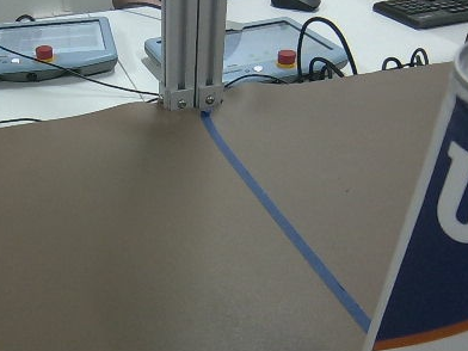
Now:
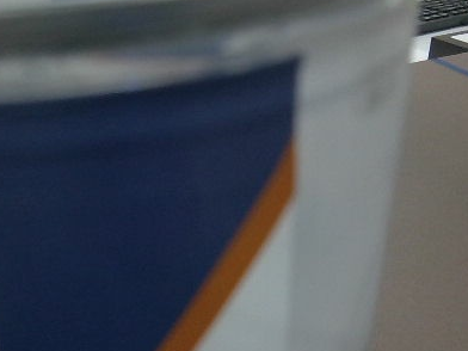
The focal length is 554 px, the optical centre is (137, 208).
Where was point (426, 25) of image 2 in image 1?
[452, 17]
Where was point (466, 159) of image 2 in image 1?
out of view
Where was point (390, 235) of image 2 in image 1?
out of view
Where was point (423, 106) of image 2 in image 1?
out of view
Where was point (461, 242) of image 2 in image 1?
out of view
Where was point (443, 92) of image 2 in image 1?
out of view
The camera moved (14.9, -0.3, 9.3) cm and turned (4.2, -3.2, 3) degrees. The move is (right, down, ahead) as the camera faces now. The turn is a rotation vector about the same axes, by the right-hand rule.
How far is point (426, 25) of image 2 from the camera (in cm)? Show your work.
In image 1: (452, 17)
Lens distortion: small
With the camera's turn undone = (452, 17) rotated by (-4.2, 3.2, -3) degrees = (477, 39)
Parallax in x = 477 − 426 = 51 px
Pixels from centre = 477 − 137 = 340 px
Depth = (focal length × move right − pixels from centre × move ahead) / parallax = (554 × 14.9 − 340 × 9.3) / 51 = (8254.6 − 3162) / 51 = 5092.6 / 51 = 99.9 cm
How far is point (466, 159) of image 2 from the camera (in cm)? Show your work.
In image 1: out of view, so can't triangulate
Estimated depth ≈ 42.3 cm
